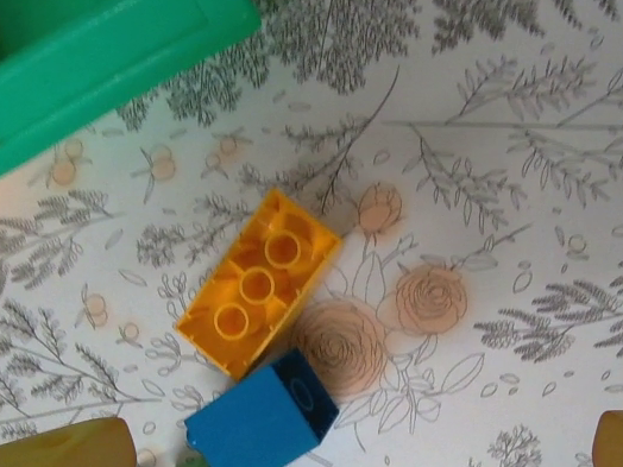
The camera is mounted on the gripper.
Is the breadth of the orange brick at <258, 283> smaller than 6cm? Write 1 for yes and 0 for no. 1
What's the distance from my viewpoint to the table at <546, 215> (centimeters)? 16.9cm.
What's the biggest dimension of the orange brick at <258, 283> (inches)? 2.5in.
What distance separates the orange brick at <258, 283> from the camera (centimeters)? 16.8cm.
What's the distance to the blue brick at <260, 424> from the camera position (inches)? 6.1in.
